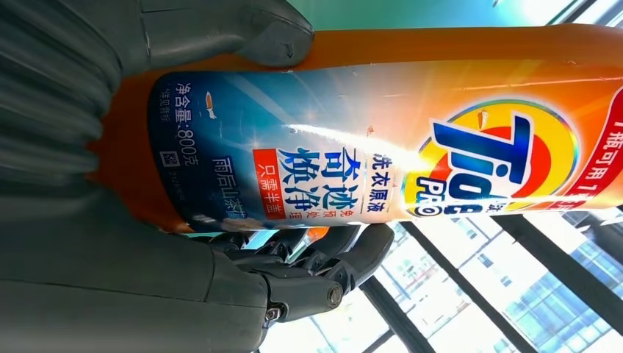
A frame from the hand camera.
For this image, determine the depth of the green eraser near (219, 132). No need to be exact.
I can't spot any green eraser.
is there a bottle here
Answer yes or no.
Yes
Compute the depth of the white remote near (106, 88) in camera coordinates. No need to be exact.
I can't see the white remote here.
